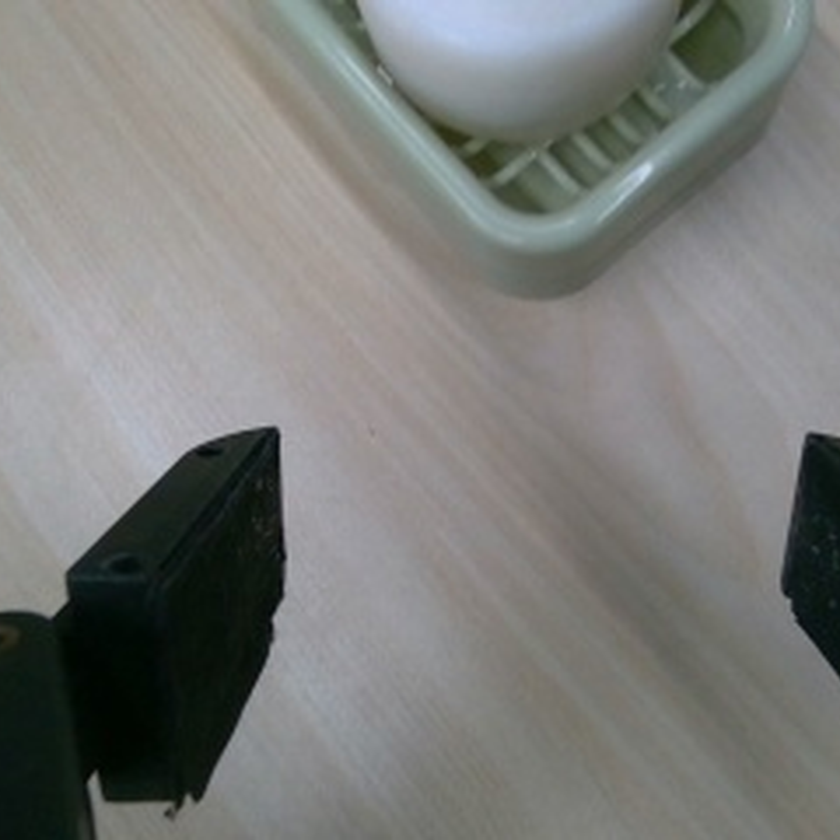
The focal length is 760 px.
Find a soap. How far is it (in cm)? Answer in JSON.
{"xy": [516, 47], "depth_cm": 13.5}
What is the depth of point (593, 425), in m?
0.18
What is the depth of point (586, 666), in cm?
17.7
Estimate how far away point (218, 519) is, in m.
0.08
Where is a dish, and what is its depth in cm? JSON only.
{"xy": [631, 180], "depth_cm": 15.2}
